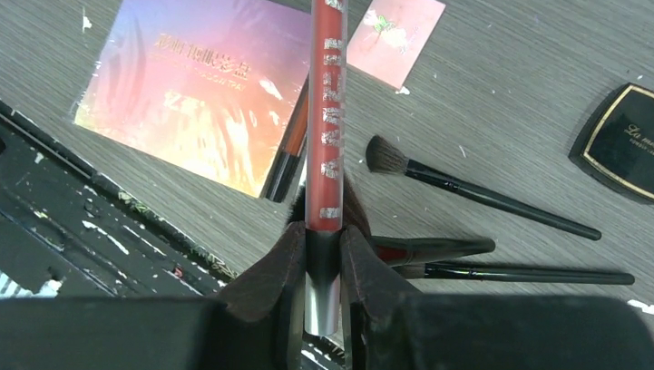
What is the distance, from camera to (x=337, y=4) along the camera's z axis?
133 mm

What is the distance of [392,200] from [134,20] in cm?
25.7

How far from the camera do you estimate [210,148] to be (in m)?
0.31

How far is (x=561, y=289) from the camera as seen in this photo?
28.1cm

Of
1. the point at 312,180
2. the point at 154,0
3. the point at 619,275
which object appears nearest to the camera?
the point at 312,180

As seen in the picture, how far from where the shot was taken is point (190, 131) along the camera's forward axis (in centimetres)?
31.1

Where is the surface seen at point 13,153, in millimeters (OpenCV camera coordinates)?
(-275, -27, 342)

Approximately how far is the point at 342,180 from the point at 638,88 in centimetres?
25.3

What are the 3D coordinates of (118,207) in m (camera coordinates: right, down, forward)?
(-0.175, 0.019, 0.328)

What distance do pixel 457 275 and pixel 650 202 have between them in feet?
0.46

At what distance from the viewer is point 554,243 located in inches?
11.16

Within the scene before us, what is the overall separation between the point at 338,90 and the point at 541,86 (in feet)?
0.74

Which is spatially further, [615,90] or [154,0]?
[154,0]

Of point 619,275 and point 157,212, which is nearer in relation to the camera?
point 619,275

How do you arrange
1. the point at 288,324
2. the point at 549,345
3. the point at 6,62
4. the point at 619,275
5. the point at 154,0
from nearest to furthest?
the point at 549,345, the point at 288,324, the point at 619,275, the point at 154,0, the point at 6,62

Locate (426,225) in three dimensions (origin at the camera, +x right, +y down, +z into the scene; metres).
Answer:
(0.075, 0.030, 0.296)

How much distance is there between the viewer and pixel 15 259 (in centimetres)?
33.3

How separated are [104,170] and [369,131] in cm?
22.5

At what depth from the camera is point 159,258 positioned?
1.052 feet

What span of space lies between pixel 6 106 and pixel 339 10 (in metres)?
0.36

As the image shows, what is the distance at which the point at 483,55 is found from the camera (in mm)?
297

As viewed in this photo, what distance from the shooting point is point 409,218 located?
0.30 m

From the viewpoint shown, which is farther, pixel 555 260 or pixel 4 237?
pixel 4 237
